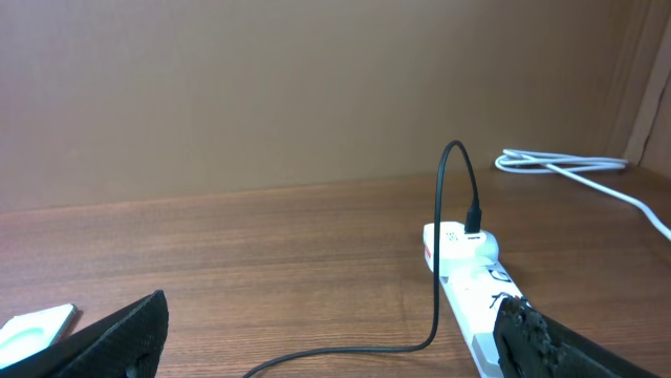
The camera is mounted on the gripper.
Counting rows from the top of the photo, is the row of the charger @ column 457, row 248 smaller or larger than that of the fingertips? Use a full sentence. The row number is smaller for the charger @ column 457, row 248.
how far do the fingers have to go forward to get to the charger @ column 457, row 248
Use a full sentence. The fingertips would draw even with the charger @ column 457, row 248 after a forward move of 21.0 cm.
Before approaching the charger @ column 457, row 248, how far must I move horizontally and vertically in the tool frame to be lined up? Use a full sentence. The alignment correction needed for the charger @ column 457, row 248 in the gripper's own frame is 12.2 cm right and 12.2 cm down.
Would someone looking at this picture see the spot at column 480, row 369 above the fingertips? No.
